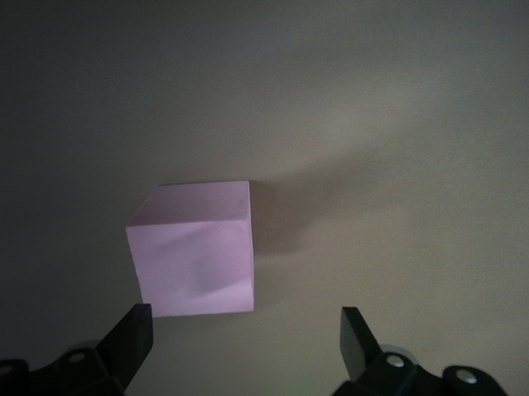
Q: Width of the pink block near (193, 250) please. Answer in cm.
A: 6.2 centimetres
